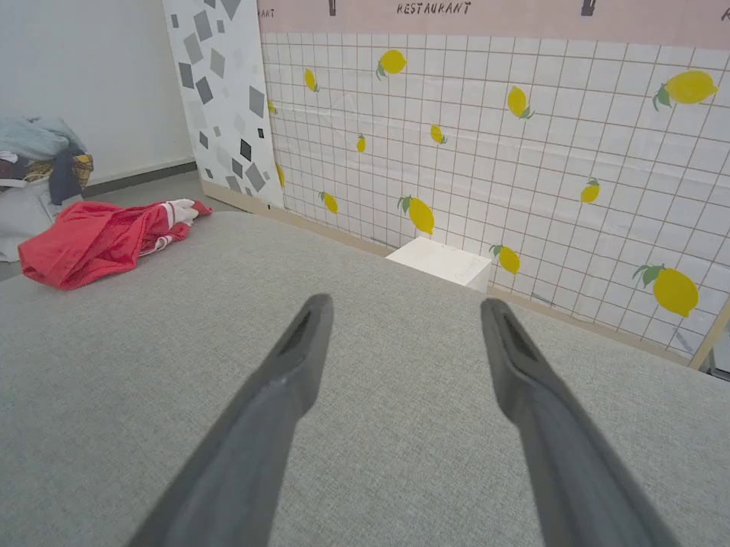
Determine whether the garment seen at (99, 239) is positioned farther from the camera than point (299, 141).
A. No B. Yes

A. No

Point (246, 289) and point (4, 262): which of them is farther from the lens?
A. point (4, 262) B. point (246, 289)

A. point (4, 262)

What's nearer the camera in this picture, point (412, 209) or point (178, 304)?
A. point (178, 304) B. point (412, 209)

A. point (178, 304)

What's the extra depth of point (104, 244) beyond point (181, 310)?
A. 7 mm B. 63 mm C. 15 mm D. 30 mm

B. 63 mm

